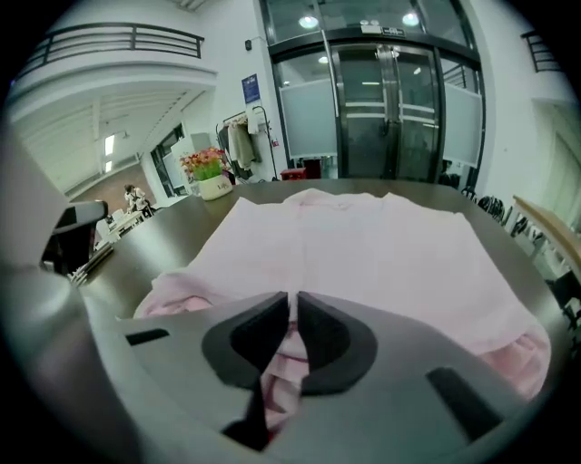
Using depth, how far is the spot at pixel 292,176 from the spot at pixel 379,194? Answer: approx 1.80 m
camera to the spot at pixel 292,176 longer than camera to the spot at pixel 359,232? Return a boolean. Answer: true
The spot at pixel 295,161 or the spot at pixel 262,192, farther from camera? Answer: The spot at pixel 295,161 is farther.
